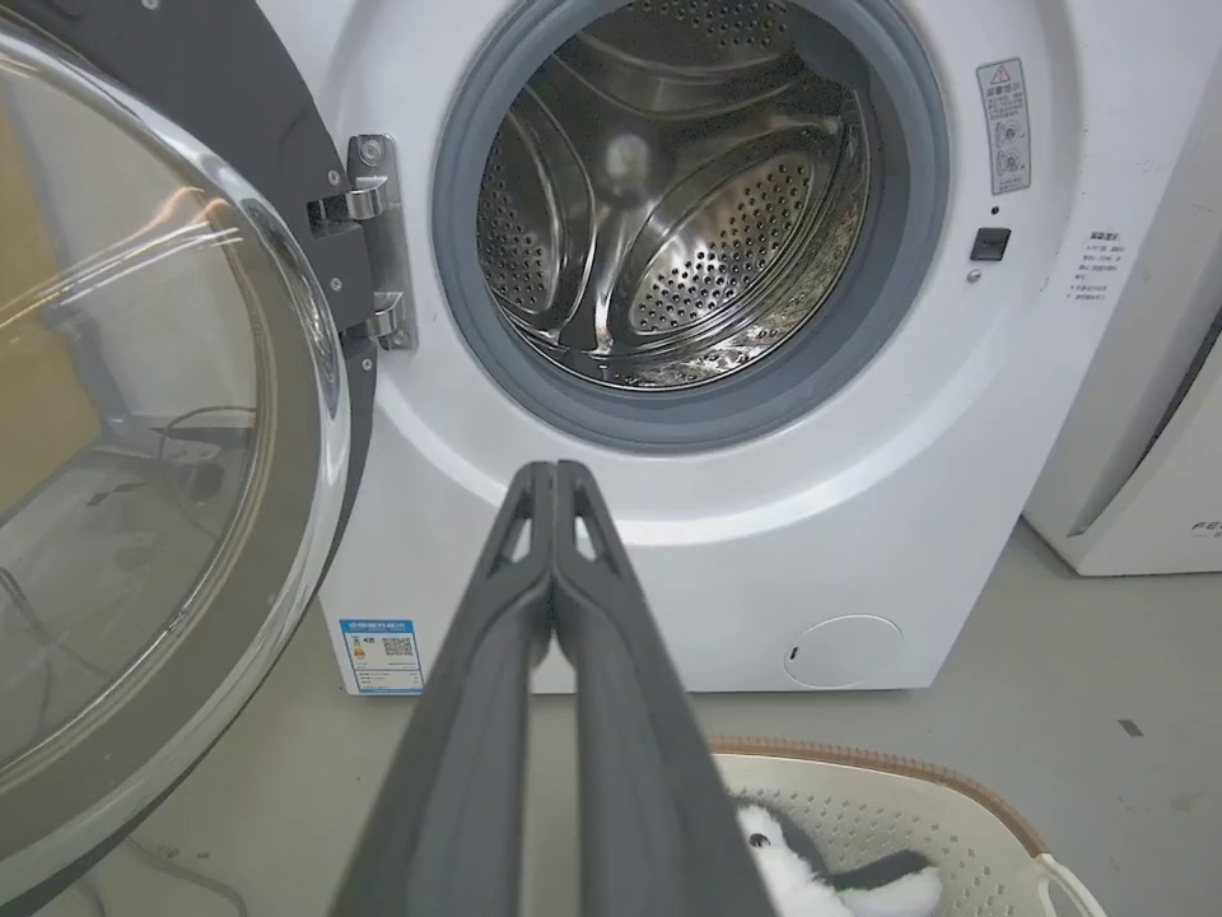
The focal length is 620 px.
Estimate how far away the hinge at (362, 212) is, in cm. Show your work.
True span ~ 12.6 cm
Opposite edges: (353, 137), (379, 343)
Apparent span = sqrt((379 - 353)**2 + (343 - 137)**2) = 208 px
Distance = focal length * true span / apparent span = 620 * 12.6 / 208 = 37.6 cm
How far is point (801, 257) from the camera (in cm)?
75.8
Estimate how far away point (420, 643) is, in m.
0.58
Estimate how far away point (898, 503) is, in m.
0.50
